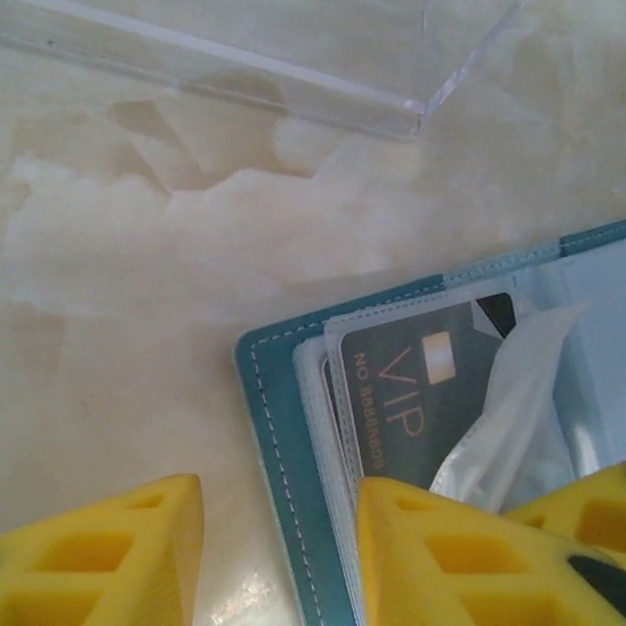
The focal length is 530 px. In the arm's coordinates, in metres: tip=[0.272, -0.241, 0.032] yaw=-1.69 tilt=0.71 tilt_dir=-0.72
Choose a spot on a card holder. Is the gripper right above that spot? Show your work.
Card holder: pixel (272, 426)
Going straight down, the gripper lands at: (239, 481)
Gap right in the picture: about 0.005 m
Gap up in the picture: about 0.012 m
Picture right, in the arm's axes = (cos(yaw), sin(yaw)) = (cos(-1.69), sin(-1.69)) = (-0.119, -0.993)
Picture up, in the arm's axes = (-sin(yaw), cos(yaw)) = (0.993, -0.119)
Move = gap right * picture right + gap up * picture up = 0.005 * (-0.119, -0.993) + 0.012 * (0.993, -0.119) = (0.011, -0.006) m
Target = tip + move = (0.272, -0.241) + (0.011, -0.006) = (0.283, -0.247) m
Length of the move = sqrt(0.011^2 + (-0.006)^2) = 0.013 m
Lined up (within 0.02 m)? 0.013 < 0.02, so yes
